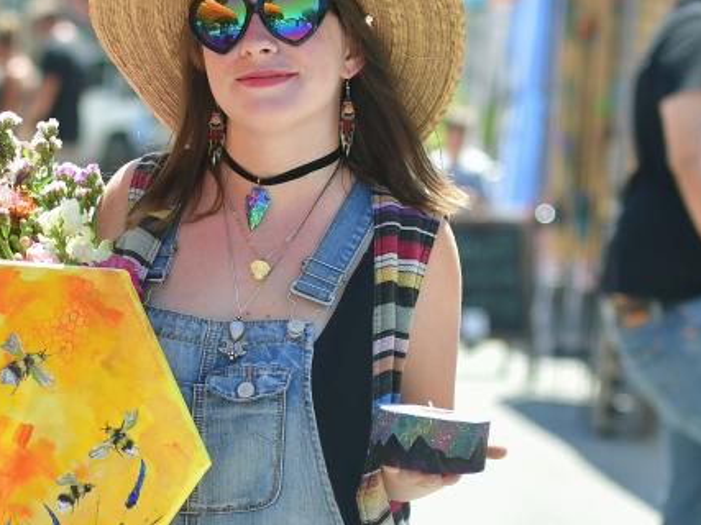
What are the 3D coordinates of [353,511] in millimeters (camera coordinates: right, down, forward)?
(4, 307, 2867)

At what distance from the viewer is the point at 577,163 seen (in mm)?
13929

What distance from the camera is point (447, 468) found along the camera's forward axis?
8.75 ft

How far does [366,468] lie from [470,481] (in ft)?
24.7

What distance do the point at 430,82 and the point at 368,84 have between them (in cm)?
16

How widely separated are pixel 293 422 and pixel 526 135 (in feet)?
41.9

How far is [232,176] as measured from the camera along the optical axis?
10.2 ft

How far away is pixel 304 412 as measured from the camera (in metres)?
2.84

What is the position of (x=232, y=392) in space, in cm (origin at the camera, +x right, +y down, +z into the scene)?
(-14, 16, 282)

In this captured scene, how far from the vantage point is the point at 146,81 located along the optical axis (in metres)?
3.40

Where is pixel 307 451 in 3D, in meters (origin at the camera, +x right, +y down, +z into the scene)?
(-0.05, 0.23, 2.84)

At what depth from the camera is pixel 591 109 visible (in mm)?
14019

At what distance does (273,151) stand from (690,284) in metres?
2.82

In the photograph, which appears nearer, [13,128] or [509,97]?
[13,128]

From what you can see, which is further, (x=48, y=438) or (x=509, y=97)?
(x=509, y=97)

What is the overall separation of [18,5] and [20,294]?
2860 cm

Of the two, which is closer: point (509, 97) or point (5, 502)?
point (5, 502)

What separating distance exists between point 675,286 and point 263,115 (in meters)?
2.87

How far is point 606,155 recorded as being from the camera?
13.6m

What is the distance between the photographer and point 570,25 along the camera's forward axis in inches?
566

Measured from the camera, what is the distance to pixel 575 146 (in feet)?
46.1
